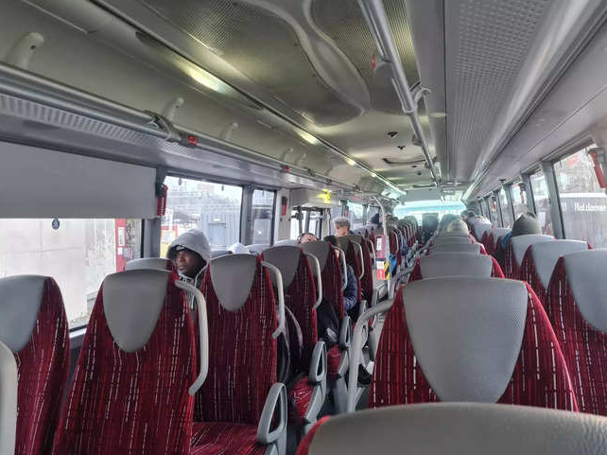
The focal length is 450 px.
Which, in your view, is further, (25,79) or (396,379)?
(25,79)

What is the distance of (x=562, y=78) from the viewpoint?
3536mm

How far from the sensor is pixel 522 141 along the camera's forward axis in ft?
20.4

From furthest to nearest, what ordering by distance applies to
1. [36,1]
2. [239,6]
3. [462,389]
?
1. [239,6]
2. [36,1]
3. [462,389]

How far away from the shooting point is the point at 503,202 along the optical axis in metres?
15.5

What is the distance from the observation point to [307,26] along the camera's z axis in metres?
3.37

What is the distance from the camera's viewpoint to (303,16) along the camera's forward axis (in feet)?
10.4

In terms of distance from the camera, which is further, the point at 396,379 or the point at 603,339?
the point at 603,339

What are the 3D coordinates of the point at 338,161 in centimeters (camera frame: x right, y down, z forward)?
(74, -137, 927)

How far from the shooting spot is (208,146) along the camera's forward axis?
4184 millimetres

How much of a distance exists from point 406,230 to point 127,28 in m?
13.7

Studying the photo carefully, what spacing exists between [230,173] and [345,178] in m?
4.90

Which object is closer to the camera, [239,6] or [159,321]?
[159,321]

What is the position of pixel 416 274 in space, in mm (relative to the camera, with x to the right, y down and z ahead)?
(738, 309, 2889)

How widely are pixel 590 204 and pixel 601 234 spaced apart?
1.91 feet

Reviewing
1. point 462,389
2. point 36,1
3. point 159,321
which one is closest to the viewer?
point 462,389

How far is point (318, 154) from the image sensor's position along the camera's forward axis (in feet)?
27.3

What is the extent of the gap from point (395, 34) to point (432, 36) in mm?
1036

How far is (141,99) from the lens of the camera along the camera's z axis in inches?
152

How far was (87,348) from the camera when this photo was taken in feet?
6.73

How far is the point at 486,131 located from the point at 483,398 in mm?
4584

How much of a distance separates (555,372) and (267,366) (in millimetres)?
1728

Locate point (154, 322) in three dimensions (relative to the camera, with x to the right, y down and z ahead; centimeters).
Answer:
(-67, 43, 202)
